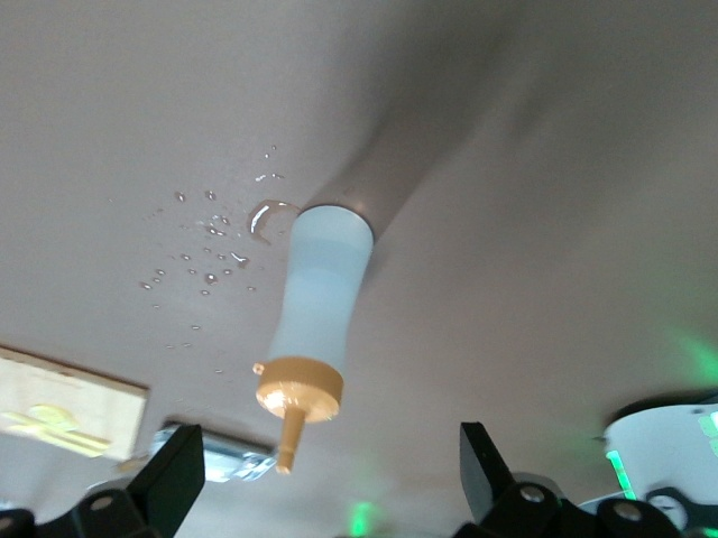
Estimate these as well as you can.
### For this image, is the camera closer to pixel (122, 65) or not, when compared with pixel (456, 216)?
Yes.

### For this image, is the camera closer to pixel (241, 473) or not, when compared with pixel (622, 101)?
No.

### For this image, is the camera closer to pixel (650, 421) or not, when compared with pixel (264, 399)?
No.

### i need the depth for pixel (657, 476)
48.9 centimeters.

### How far is pixel (657, 476) from pixel (122, 65)?
65.1 centimeters.

### Tell me the distance between pixel (650, 421) and pixel (241, 473).
65.9 centimeters.

